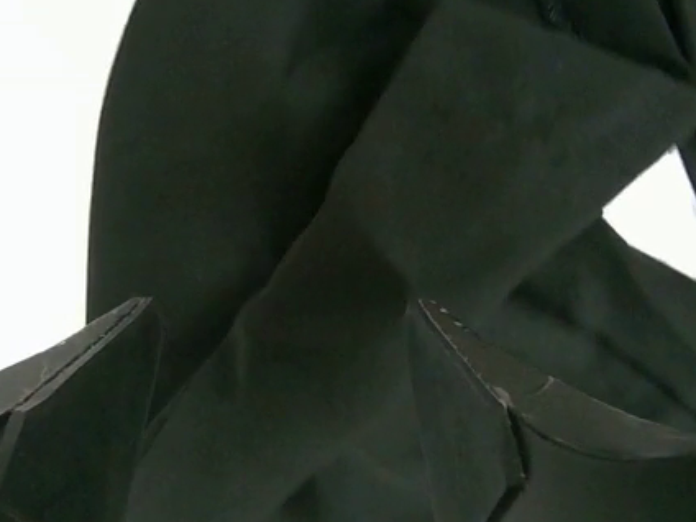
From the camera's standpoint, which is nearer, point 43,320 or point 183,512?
point 183,512

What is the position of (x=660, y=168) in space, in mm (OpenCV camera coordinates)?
(100, -30, 208)

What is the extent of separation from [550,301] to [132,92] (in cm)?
14.4

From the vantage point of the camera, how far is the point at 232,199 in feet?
0.62

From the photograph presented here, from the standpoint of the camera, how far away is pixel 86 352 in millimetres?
103

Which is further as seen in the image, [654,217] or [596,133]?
[654,217]

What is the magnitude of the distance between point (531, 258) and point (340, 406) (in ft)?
0.21

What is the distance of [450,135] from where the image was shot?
16.3 centimetres

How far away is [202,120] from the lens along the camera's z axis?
0.594ft

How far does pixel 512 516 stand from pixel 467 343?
38 mm

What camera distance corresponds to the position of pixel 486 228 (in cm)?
16.3

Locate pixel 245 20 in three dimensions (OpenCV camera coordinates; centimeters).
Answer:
(-2.9, -6.7, 17.6)

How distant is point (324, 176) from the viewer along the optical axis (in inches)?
7.58

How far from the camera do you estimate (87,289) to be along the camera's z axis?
189mm

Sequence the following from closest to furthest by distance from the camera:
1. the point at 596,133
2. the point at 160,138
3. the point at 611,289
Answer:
1. the point at 596,133
2. the point at 160,138
3. the point at 611,289

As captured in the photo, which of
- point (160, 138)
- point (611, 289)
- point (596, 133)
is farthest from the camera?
point (611, 289)

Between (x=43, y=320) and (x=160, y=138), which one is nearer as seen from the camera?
(x=160, y=138)

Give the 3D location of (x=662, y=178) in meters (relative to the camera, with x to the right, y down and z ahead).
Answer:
(0.100, -0.027, 0.209)

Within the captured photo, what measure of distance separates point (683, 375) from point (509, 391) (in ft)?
0.49

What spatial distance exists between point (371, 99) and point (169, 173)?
2.48 inches

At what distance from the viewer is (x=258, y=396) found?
0.587 feet

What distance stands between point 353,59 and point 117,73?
0.222 ft

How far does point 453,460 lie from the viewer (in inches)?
4.20
